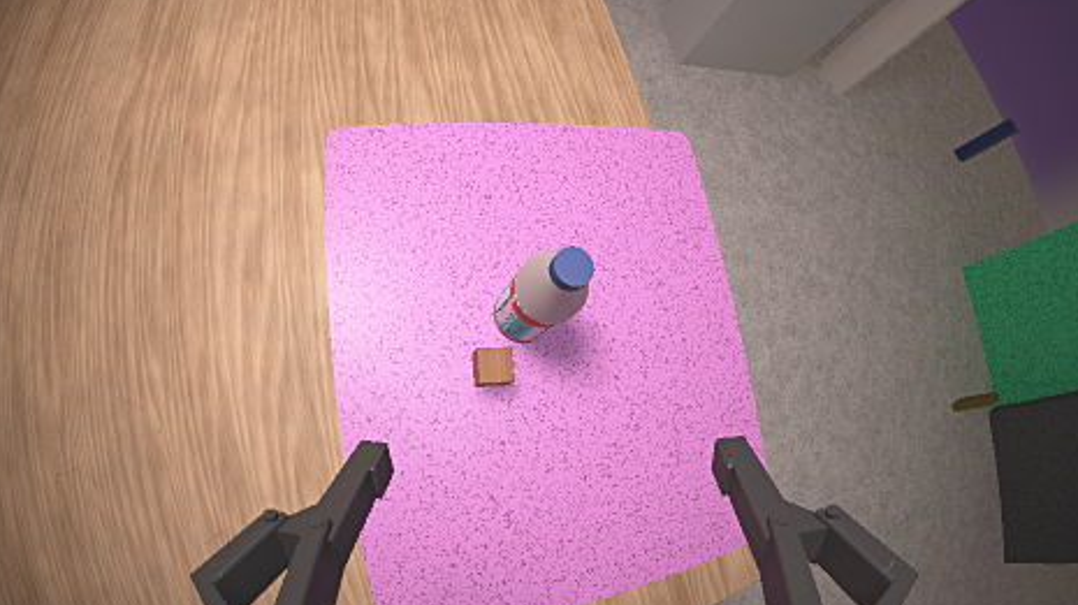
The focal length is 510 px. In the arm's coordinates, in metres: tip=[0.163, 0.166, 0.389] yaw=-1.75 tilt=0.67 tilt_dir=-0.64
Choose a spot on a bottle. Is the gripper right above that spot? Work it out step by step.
Bottle: at (543, 293)
Where the gripper would land if lowered straight down: (450, 442)
Gap right in the image ≈ 0.053 m
Gap up in the image ≈ 0.110 m
Image right, in the arm's axes = (cos(yaw), sin(yaw)) = (cos(-1.75), sin(-1.75)) = (-0.178, -0.984)
Image up, in the arm's axes = (-sin(yaw), cos(yaw)) = (0.984, -0.178)
Move = gap right · image right + gap up · image up = 0.053 · (-0.178, -0.984) + 0.110 · (0.984, -0.178) = (0.099, -0.072) m
Target = tip + move = (0.163, 0.166) + (0.099, -0.072) = (0.262, 0.094) m
Distance to move = √(0.099² + (-0.072)²) = 0.122 m
Lined up (within 0.02 m)? 0.122 ≥ 0.02, so no
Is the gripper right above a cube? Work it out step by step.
Cube: at (492, 367)
Where the gripper would land if lowered straight down: (450, 442)
Gap right in the image ≈ 0.034 m
Gap up in the image ≈ 0.067 m
Image right, in the arm's axes = (cos(yaw), sin(yaw)) = (cos(-1.75), sin(-1.75)) = (-0.178, -0.984)
Image up, in the arm's axes = (-sin(yaw), cos(yaw)) = (0.984, -0.178)
Move = gap right · image right + gap up · image up = 0.034 · (-0.178, -0.984) + 0.067 · (0.984, -0.178) = (0.060, -0.045) m
Target = tip + move = (0.163, 0.166) + (0.060, -0.045) = (0.223, 0.121) m
Distance to move = √(0.060² + (-0.045)²) = 0.075 m
Lined up (within 0.02 m)? 0.075 ≥ 0.02, so no
